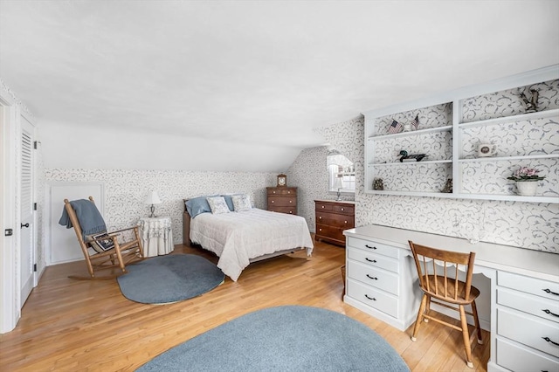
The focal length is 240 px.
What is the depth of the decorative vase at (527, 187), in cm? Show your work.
Edges: (515, 183), (538, 183)
True size ≈ 19.7 cm
Apparent size = 538 - 515 = 23 px
Distance = focal length * true size / apparent size = 240 * 19.7 / 23 = 205.6 cm
